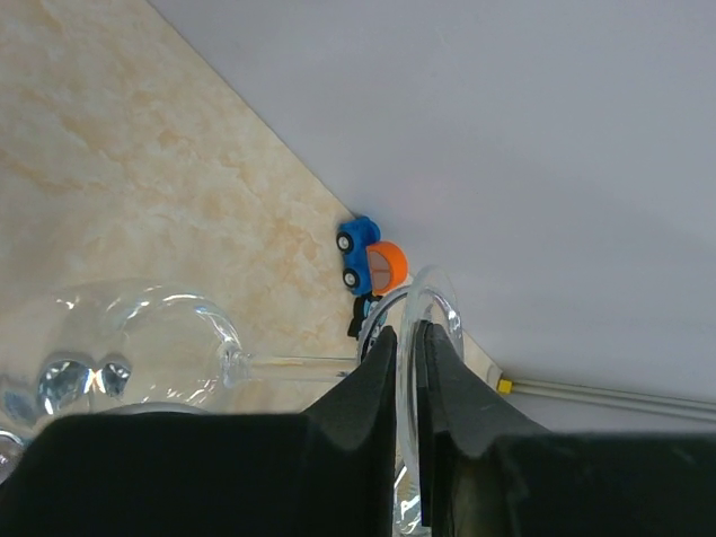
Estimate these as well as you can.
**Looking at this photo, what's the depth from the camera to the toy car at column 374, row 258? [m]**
0.619 m

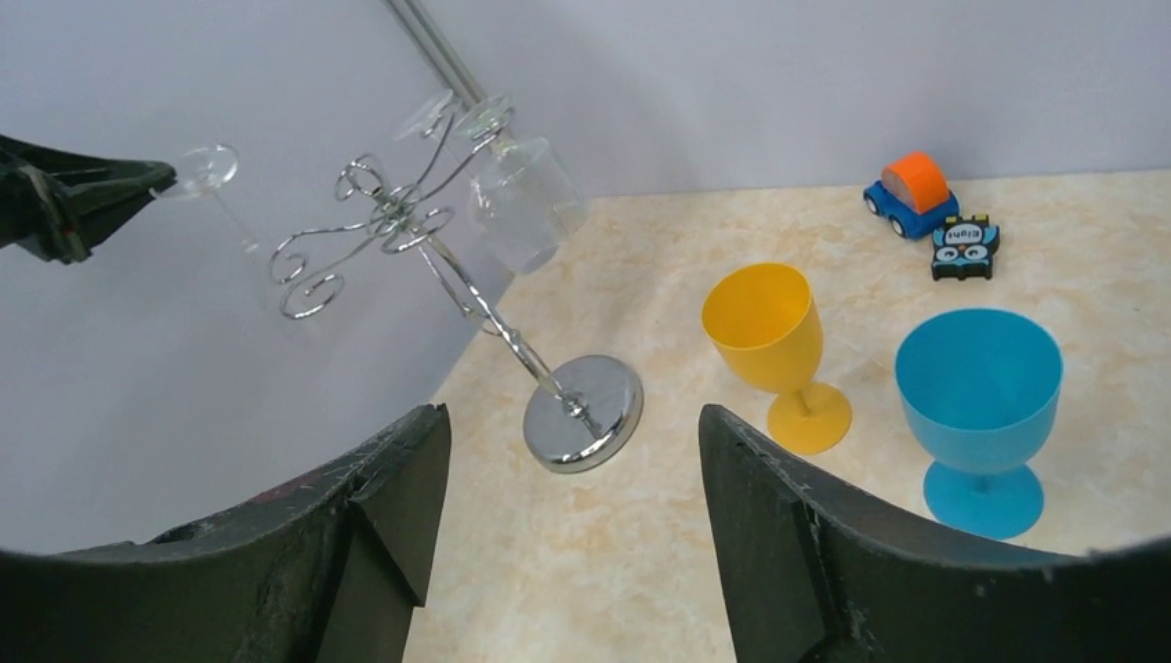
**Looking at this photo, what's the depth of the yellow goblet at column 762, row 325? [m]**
0.484 m

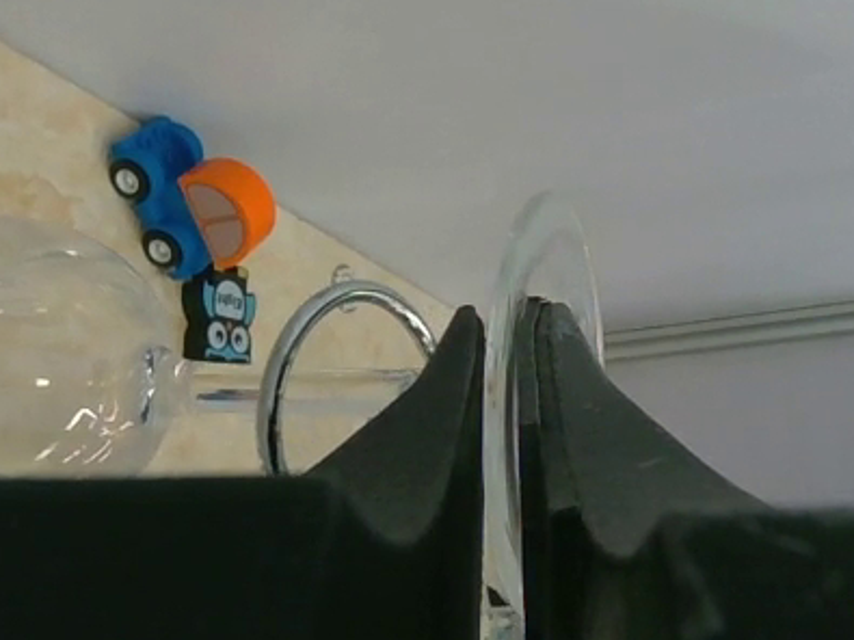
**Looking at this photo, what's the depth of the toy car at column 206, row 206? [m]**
0.571 m

